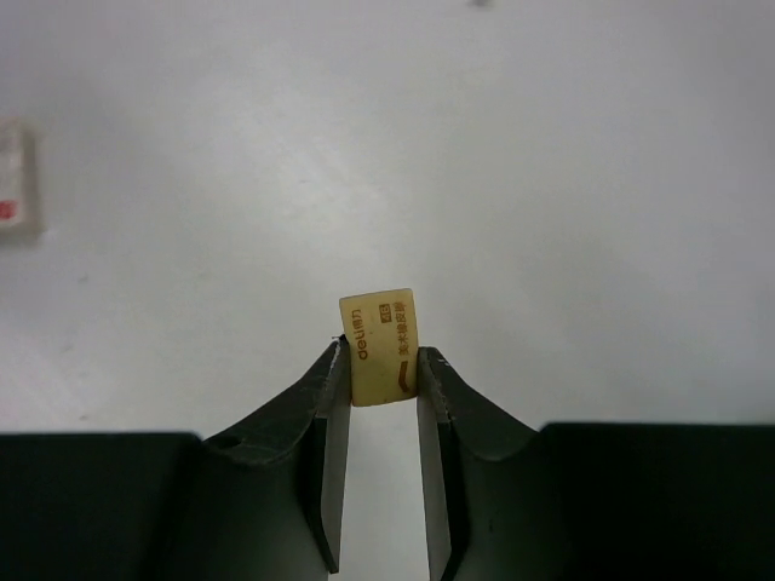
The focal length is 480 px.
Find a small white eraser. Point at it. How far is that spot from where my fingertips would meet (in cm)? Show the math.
Where the fingertips would meet: pixel (383, 355), depth ≈ 14.9 cm
Small white eraser: pixel (19, 211), depth ≈ 23.1 cm
Forward = object depth - fingertip depth = 23.1 - 14.9 = 8.2 cm
Right of the fingertips ≈ -17.8 cm
Down from the fingertips ≈ -5.9 cm
Distance = sqrt(forward^2 + right^2 + down^2) = sqrt(8.2^2 + (-17.8)^2 + (-5.9)^2) = 20.5 cm
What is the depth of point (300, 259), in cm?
25.7
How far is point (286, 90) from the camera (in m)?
0.27
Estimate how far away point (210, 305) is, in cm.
24.6
